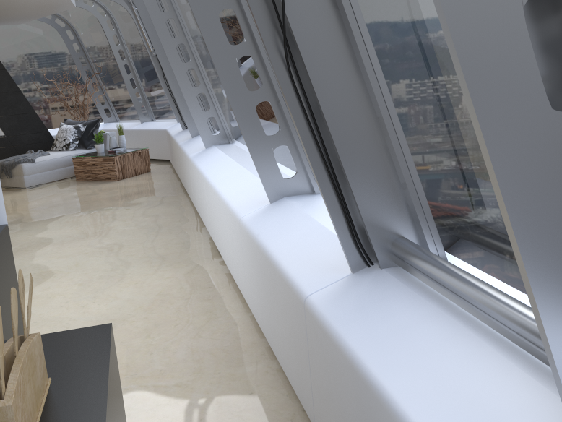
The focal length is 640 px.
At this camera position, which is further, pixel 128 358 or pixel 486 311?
pixel 128 358

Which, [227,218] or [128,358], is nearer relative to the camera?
[128,358]

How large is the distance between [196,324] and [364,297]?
6.33 ft

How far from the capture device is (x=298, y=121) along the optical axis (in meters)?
2.42

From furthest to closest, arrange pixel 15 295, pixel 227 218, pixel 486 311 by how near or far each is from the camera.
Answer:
1. pixel 227 218
2. pixel 486 311
3. pixel 15 295

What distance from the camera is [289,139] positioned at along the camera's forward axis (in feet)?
13.1

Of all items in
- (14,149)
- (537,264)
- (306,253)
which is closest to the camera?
(537,264)

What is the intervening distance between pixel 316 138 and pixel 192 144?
5.92m

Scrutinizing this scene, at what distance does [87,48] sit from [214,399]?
457 inches

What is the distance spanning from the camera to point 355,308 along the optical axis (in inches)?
91.0

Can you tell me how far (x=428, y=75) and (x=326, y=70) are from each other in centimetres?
50

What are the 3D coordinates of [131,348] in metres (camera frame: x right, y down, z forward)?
(-0.88, 0.81, 3.79)

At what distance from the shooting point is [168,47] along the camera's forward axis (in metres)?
7.06

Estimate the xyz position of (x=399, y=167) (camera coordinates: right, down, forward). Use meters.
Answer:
(0.44, -0.16, 2.41)

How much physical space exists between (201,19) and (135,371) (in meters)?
2.04

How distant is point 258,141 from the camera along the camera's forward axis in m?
3.95

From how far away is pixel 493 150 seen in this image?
44.0 inches

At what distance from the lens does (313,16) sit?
89.3 inches

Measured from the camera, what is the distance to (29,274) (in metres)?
5.50

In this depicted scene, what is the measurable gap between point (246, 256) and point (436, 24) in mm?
2410

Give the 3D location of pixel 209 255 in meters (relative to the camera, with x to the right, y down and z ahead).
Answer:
(-0.62, 0.39, 5.57)

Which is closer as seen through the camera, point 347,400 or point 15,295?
point 15,295

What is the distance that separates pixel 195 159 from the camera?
698cm
